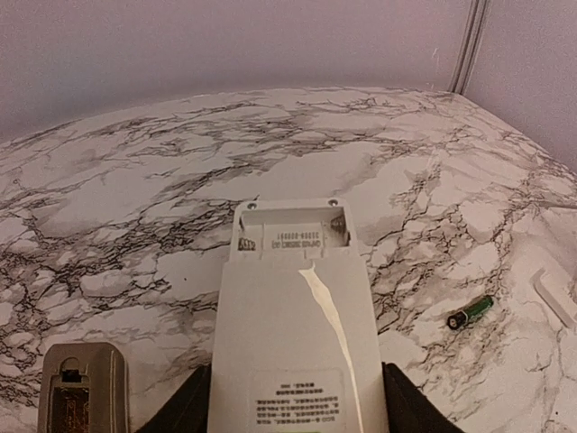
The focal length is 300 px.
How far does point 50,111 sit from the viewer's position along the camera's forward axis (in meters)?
0.361

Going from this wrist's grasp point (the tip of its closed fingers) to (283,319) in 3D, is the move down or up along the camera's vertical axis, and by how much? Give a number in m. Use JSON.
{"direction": "up", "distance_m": 0.022}

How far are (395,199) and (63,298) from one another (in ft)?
0.921

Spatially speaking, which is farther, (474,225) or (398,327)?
(474,225)

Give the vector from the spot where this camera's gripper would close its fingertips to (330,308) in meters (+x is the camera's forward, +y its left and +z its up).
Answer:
(0.005, -0.011, 0.025)

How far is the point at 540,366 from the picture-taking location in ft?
0.483

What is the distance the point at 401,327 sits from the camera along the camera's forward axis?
173 mm

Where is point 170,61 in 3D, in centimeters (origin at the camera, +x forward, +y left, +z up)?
(40.8, 19.4, 25.4)

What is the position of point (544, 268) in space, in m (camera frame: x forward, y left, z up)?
(0.218, -0.234, -0.042)

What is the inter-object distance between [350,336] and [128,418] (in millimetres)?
122

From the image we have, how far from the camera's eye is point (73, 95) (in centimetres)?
36.6

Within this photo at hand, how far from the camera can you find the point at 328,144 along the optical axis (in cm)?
33.6

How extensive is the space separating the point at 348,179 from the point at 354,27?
0.383 metres

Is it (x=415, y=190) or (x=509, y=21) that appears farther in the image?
(x=509, y=21)

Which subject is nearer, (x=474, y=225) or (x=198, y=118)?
(x=474, y=225)

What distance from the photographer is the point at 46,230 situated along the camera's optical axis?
202 millimetres

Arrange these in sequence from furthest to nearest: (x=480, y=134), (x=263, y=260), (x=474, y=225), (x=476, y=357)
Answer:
(x=480, y=134)
(x=474, y=225)
(x=476, y=357)
(x=263, y=260)

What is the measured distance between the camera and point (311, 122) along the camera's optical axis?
381 millimetres

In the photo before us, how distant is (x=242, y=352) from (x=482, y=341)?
0.538ft

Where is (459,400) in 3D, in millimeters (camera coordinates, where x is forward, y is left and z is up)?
(136, -94, -101)

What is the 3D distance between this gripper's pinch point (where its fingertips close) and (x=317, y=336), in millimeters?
18

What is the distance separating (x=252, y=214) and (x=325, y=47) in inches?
18.91

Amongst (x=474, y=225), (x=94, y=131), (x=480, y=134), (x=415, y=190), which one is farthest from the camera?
(x=480, y=134)

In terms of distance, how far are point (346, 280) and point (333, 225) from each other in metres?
0.034

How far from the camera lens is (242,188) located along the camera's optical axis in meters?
0.264

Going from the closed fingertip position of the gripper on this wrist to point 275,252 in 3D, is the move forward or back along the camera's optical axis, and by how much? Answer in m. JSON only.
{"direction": "forward", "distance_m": 0.023}

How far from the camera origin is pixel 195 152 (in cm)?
30.4
